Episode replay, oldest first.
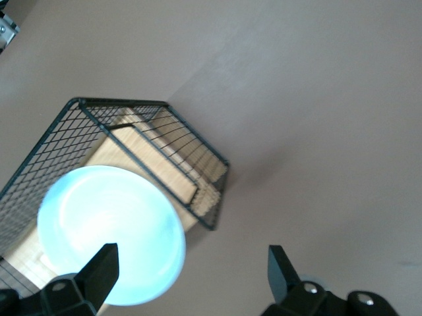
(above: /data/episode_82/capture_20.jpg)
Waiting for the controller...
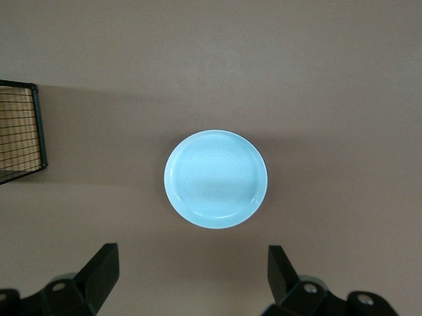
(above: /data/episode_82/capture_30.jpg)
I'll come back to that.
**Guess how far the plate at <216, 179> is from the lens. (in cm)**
About 46.8 centimeters.

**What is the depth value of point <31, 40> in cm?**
About 43.8 centimeters.

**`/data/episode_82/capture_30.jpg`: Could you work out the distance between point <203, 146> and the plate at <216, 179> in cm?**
About 6.7 centimeters.

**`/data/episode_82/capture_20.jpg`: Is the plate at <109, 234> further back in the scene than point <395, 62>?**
No.

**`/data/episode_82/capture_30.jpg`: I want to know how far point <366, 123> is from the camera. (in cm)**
About 43.5 centimeters.

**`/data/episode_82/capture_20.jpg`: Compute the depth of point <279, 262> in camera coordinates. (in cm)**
About 12.6 centimeters.

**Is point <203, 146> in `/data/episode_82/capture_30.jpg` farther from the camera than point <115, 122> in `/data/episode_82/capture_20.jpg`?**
Yes.

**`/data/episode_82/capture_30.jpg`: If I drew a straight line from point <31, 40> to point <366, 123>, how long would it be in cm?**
About 59.6 centimeters.

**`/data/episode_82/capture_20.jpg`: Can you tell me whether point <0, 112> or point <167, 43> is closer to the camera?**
Point <167, 43>.

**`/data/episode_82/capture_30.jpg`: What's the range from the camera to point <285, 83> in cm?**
About 42.9 centimeters.

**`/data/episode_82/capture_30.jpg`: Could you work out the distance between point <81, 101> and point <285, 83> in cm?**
About 36.1 centimeters.

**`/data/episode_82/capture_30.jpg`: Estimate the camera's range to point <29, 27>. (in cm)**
About 43.3 centimeters.

